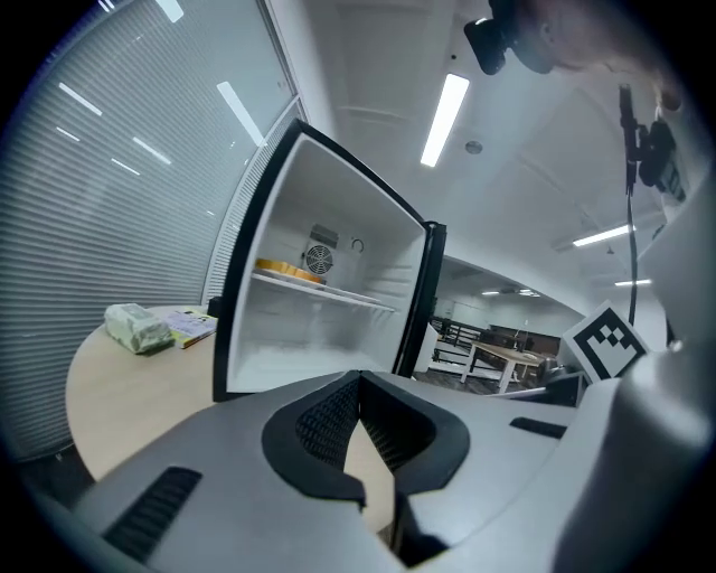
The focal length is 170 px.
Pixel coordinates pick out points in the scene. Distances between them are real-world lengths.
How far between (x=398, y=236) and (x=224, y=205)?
968 mm

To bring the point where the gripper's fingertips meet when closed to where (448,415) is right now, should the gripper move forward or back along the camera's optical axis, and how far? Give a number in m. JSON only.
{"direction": "back", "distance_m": 0.055}

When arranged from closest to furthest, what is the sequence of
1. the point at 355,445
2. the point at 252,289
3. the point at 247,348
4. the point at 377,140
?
1. the point at 355,445
2. the point at 247,348
3. the point at 252,289
4. the point at 377,140

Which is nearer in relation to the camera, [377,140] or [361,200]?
[361,200]

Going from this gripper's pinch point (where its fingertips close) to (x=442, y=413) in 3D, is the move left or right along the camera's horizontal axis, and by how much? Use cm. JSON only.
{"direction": "right", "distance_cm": 2.8}

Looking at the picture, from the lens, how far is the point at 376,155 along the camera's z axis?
2381mm

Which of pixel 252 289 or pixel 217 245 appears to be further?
pixel 217 245

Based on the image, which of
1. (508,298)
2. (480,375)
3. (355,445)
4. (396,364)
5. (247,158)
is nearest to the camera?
(355,445)

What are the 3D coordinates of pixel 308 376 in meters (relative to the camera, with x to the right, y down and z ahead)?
(-0.095, 0.170, 0.308)

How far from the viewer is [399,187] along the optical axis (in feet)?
8.75

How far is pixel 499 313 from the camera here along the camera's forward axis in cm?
361.5

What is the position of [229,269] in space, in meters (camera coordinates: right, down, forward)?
(-0.158, -0.027, 0.182)

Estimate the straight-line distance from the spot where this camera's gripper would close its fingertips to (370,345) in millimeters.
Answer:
392

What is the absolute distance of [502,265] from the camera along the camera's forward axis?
265.4 cm

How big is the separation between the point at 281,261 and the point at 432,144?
7.182ft

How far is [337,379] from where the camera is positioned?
0.09 metres

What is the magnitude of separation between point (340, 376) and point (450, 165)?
3340mm

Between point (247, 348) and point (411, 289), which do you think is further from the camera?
point (411, 289)

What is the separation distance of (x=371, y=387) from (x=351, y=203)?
38.4 centimetres

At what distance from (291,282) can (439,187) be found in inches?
127.46

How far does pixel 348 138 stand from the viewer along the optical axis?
2085mm

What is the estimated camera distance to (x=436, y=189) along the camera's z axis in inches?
99.58

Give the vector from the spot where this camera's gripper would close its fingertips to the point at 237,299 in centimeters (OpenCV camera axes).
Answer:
(-16.0, -4.2, 8.2)

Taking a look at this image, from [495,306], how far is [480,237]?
86.13 inches

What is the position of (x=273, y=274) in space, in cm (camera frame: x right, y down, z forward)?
(-14.7, -2.8, 28.3)

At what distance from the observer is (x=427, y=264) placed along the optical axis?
1.397ft

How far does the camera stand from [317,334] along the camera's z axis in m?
0.50
